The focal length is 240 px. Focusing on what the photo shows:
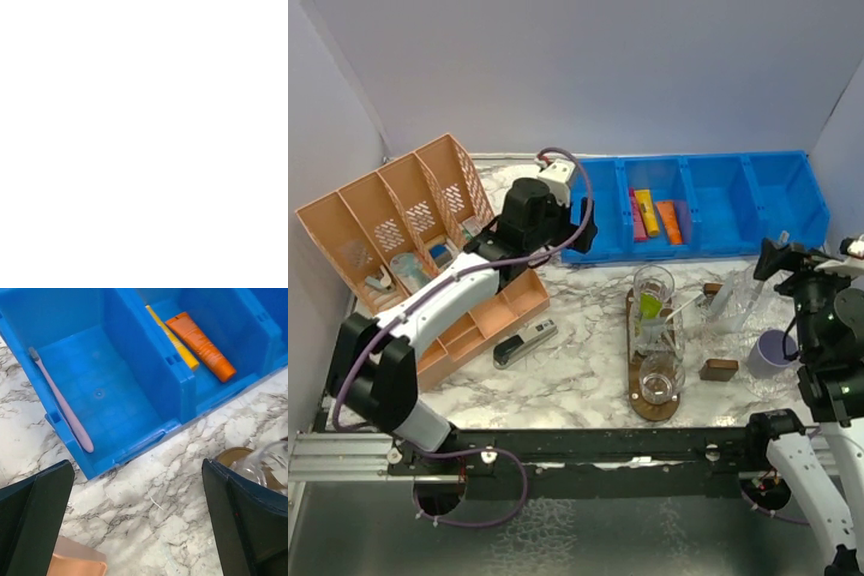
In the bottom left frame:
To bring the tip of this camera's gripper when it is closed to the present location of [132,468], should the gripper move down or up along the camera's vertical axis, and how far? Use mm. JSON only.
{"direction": "down", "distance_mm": 34}

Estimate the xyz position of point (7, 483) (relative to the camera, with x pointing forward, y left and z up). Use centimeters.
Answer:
(31.4, 18.2, -6.9)

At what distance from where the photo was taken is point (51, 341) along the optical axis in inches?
14.49

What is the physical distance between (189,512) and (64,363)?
0.296m

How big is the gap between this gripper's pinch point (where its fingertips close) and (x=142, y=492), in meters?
0.200

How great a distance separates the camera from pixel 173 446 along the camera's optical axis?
36.3cm

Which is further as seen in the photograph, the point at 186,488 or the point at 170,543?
the point at 186,488

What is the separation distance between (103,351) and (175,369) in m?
0.164

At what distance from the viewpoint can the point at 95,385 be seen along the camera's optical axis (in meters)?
0.368

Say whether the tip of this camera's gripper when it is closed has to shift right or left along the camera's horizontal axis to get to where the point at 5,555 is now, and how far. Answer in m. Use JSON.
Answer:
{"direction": "left", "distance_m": 0.042}

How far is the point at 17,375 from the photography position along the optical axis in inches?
14.11

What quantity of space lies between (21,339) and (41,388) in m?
0.141

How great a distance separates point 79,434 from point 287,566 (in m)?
0.304

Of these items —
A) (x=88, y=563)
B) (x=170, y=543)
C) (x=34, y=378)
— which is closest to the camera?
(x=34, y=378)

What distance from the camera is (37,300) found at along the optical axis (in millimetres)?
297

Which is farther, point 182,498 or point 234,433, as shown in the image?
point 234,433

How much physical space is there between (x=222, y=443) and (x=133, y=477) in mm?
155

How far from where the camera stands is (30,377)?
0.245 metres

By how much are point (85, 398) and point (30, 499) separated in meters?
0.280

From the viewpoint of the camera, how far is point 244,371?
0.376 metres

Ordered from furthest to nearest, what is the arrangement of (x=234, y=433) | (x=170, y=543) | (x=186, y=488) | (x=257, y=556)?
(x=234, y=433)
(x=186, y=488)
(x=170, y=543)
(x=257, y=556)

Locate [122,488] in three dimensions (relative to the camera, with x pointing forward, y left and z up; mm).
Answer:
(334, 30, -81)

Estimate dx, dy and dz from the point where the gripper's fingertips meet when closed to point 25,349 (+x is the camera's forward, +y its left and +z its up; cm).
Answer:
(10.5, 12.4, 10.9)

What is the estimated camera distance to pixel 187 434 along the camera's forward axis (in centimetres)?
37.2

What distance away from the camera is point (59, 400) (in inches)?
13.62

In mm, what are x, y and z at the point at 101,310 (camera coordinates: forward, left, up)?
(362, 65, 186)
